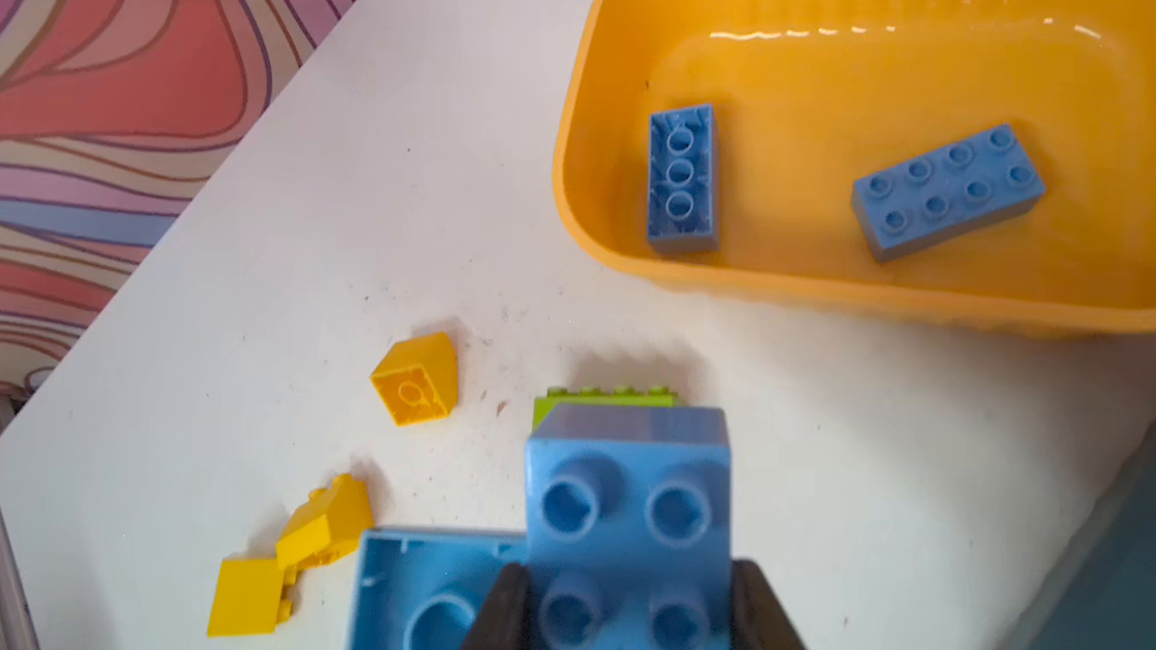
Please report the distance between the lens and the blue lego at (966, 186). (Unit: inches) Looks like 9.1 in.
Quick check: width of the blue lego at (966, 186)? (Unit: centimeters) About 3.4 cm across.
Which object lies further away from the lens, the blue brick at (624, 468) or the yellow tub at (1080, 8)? The yellow tub.
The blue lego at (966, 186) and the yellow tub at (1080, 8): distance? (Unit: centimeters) About 9.8 cm.
